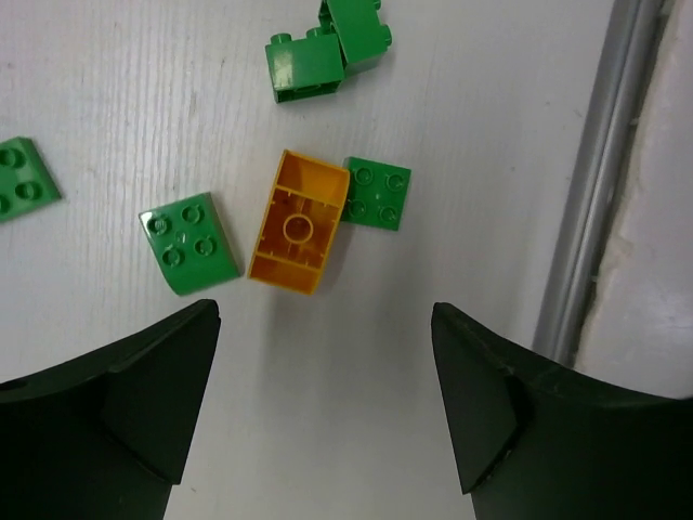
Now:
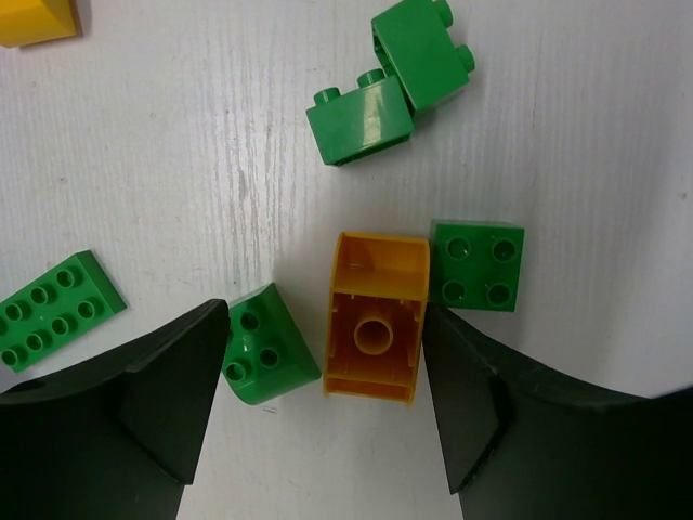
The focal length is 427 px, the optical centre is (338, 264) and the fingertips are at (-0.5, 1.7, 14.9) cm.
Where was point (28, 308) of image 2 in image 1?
out of view
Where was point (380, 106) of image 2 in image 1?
[321, 55]
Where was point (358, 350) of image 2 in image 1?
[284, 238]
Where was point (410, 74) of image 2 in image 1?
[347, 35]
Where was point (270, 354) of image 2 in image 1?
[203, 245]
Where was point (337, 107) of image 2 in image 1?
[288, 49]
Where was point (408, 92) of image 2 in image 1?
[344, 49]
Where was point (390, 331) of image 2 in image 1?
[311, 227]
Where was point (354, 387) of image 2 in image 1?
[275, 269]
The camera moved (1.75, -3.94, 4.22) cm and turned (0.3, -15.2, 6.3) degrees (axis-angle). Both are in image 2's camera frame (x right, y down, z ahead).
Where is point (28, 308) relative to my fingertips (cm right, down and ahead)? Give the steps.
Match in image 1: out of view, so can't triangulate
Estimated depth ≈ 19.1 cm
Right of the camera ≈ -14.1 cm
Down from the camera ≈ 2.0 cm
From the fingertips = (right, down, depth) − fingertips = (-14.1, 2.0, 19.1) − (-0.5, 1.7, 14.9) = (-13.6, 0.3, 4.2) cm
Between the fingers? no
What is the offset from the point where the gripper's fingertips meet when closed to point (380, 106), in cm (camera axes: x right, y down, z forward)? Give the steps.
Match in image 1: (321, 55)
Lens distortion: small
With the camera's turn undone = (321, 55) rotated by (-0.3, 15.2, -6.3) degrees = (412, 51)
Shift in y = 51 − 106 = -55 px
Pixels from centre = 51 − 264 = -213 px
Depth = (focal length × move down − pixels from centre × move ahead) / shift = (427 × (-3.94) − (-213) × 4.22) / (-55) = (-1682.38 − (-898.86)) / (-55) = -783.52 / (-55) = 14.2 cm
Right of the camera = (x − centre x) × depth / focal length = (380 − 338) × 14.2 / 427 = 1.4 cm
Down from the camera = (y − centre y) × depth / focal length = (106 − 264) × 14.2 / 427 = -5.3 cm
From the fingertips = (right, down, depth) − fingertips = (1.4, -5.3, 14.2) − (-0.5, 1.7, 14.9) = (1.9, -7.0, -0.7) cm
Between the fingers? no
